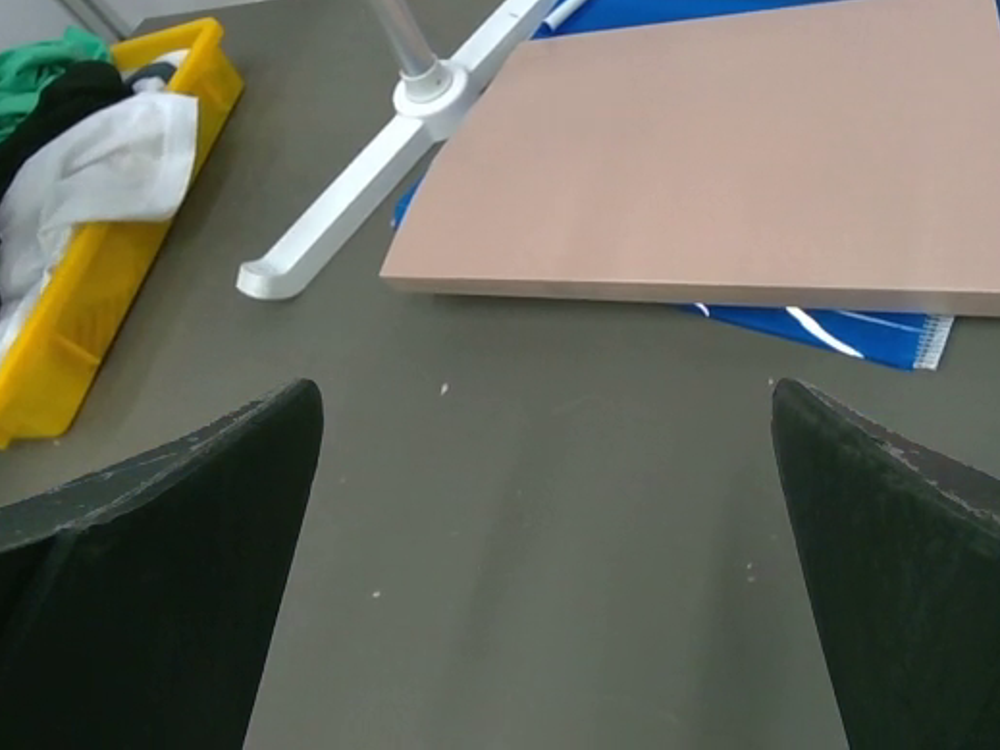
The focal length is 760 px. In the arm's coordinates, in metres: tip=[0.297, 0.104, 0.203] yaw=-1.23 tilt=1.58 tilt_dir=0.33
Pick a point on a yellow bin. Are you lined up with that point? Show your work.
Yellow bin: pixel (31, 398)
Going straight down, the gripper lands at: (711, 651)
Offset right in the picture: about -0.385 m
Offset up in the picture: about 0.166 m
Picture right, in the arm's axes = (cos(yaw), sin(yaw)) = (cos(-1.23), sin(-1.23)) = (0.334, -0.942)
Picture up, in the arm's axes = (-sin(yaw), cos(yaw)) = (0.942, 0.334)
Move = offset right * picture right + offset up * picture up = -0.385 * (0.334, -0.942) + 0.166 * (0.942, 0.334) = (0.028, 0.418) m
New position = tip + move = (0.297, 0.104) + (0.028, 0.418) = (0.325, 0.522) m
Length of the move = sqrt(0.028^2 + 0.418^2) = 0.419 m
Lined up (within 0.02 m)? 0.419 >= 0.02, so no
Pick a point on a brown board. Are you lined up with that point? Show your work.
Brown board: pixel (823, 153)
Going straight down, the gripper lands at: (711, 651)
Offset right in the picture: about 0.092 m
Offset up in the picture: about 0.215 m
Picture right, in the arm's axes = (cos(yaw), sin(yaw)) = (cos(-1.23), sin(-1.23)) = (0.334, -0.942)
Picture up, in the arm's axes = (-sin(yaw), cos(yaw)) = (0.942, 0.334)
Move = offset right * picture right + offset up * picture up = 0.092 * (0.334, -0.942) + 0.215 * (0.942, 0.334) = (0.233, -0.015) m
New position = tip + move = (0.297, 0.104) + (0.233, -0.015) = (0.530, 0.089) m
Length of the move = sqrt(0.233^2 + (-0.015)^2) = 0.233 m
Lined up (within 0.02 m)? 0.233 >= 0.02, so no
